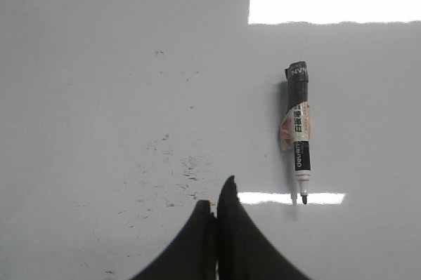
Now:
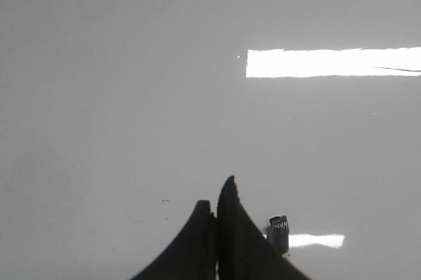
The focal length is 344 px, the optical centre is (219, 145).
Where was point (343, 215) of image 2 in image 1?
[372, 70]
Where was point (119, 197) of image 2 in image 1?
[104, 46]
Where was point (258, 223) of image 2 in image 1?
[271, 78]
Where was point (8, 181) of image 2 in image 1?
out of view
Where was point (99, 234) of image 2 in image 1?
[80, 86]
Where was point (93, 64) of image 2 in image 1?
out of view
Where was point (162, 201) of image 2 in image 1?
[156, 51]
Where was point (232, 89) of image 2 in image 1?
out of view
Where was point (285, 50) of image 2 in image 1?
out of view
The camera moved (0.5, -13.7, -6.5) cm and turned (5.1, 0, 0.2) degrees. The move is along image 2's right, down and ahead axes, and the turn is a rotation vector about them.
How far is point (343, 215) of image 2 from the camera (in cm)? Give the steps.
In image 1: (372, 70)
Lens distortion: small
Without the rotation = (372, 70) rotated by (-5.1, 0, -0.2) degrees = (369, 101)
Disparity in y = 101 - 215 = -114 px
Pixels from centre = 101 - 145 = -44 px
Depth = (focal length × move down - pixels from centre × move ahead) / disparity = (344 × (-13.7) - (-44) × (-6.5)) / (-114) = (-4712.8 - 286) / (-114) = -4998.8 / (-114) = 43.8 cm
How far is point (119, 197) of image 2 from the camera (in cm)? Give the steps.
In image 1: (104, 46)
Lens distortion: small
Without the rotation = (104, 46) rotated by (-5.1, 0, -0.2) degrees = (106, 79)
Disparity in y = 79 - 197 = -118 px
Pixels from centre = 79 - 145 = -66 px
Depth = (focal length × move down - pixels from centre × move ahead) / disparity = (344 × (-13.7) - (-66) × (-6.5)) / (-118) = (-4712.8 - 429) / (-118) = -5141.8 / (-118) = 43.6 cm
